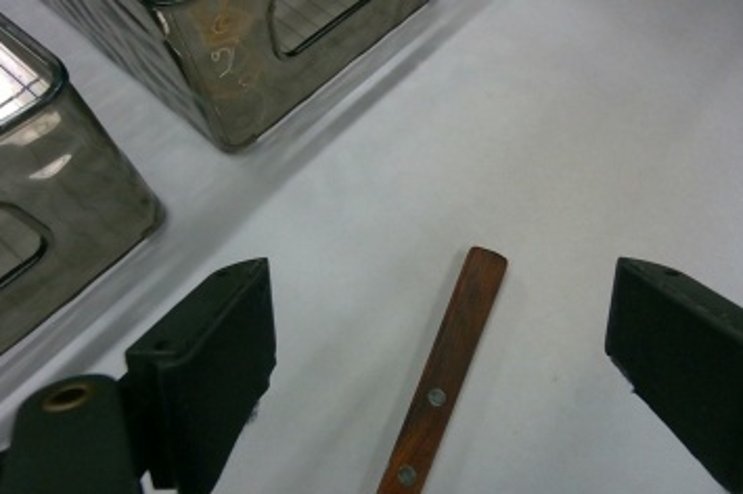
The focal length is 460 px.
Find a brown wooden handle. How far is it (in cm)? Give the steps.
Location: (446, 365)
Edge pixels: (422, 372), (461, 386)
Span in the image = √((461 - 422)² + (386 - 372)²) = 41 px
Actual span ≈ 1.5 cm
Depth = focal length × actual span / span in the image = 460 × 1.5 / 41 = 16.8 cm
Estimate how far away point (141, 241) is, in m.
0.177
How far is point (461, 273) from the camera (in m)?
0.177
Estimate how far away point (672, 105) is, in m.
0.230
